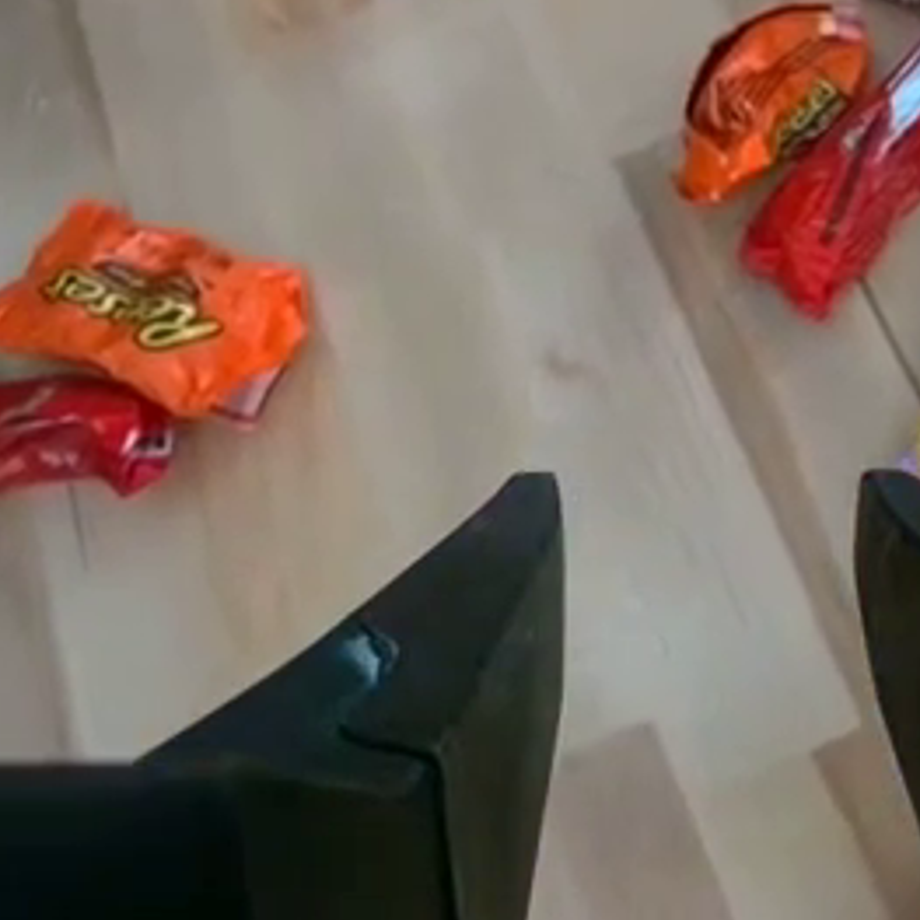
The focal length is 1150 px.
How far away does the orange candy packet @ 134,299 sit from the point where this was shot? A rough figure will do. approx. 29 cm
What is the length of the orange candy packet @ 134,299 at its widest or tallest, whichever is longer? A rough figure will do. approx. 8 cm
